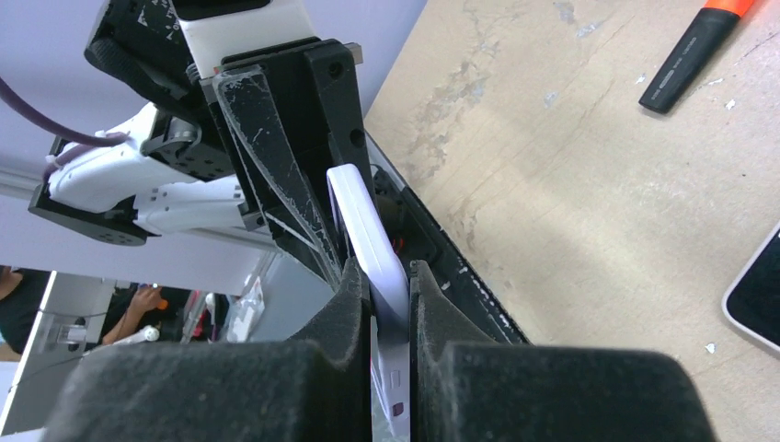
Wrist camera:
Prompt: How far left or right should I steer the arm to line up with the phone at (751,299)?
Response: right: 209 mm

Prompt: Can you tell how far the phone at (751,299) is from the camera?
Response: about 231 mm

